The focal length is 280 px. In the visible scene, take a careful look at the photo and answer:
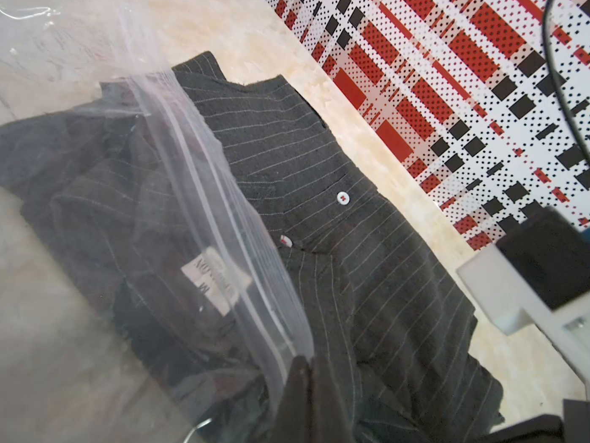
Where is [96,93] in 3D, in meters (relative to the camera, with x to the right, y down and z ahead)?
(-0.139, -0.084, 0.202)

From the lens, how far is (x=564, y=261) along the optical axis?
105 mm

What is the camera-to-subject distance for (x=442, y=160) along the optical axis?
41.7 cm

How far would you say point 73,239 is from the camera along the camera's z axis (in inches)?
5.90

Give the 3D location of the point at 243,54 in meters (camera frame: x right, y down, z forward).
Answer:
(-0.058, -0.179, 0.320)

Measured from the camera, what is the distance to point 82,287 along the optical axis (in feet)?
0.472

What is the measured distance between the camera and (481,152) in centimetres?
38.2

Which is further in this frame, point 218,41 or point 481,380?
point 218,41

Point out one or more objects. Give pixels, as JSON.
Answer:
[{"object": "vacuum bag", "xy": [214, 204]}]

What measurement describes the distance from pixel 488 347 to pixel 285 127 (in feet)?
0.919

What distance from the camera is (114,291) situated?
147 millimetres

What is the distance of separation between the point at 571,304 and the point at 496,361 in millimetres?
210

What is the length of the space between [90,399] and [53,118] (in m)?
0.148

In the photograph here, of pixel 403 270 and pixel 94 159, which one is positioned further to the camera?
pixel 403 270

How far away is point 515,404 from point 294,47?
0.456m

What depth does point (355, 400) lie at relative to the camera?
0.540 feet

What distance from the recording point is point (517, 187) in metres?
0.369

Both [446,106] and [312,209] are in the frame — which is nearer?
[312,209]
